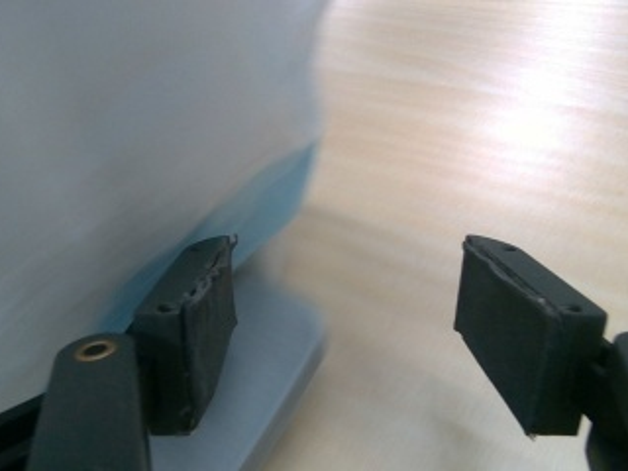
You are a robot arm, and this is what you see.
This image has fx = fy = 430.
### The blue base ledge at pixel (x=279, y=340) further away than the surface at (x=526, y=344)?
Yes

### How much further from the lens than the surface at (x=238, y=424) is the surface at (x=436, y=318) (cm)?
2.9 cm

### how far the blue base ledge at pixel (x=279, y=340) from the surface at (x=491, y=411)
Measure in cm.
7.3 cm

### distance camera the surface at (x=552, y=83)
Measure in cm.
22.1 cm

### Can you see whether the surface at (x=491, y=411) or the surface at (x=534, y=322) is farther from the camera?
The surface at (x=491, y=411)

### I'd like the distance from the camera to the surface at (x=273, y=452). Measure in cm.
13.6 cm

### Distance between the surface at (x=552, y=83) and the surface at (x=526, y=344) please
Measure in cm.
19.6 cm

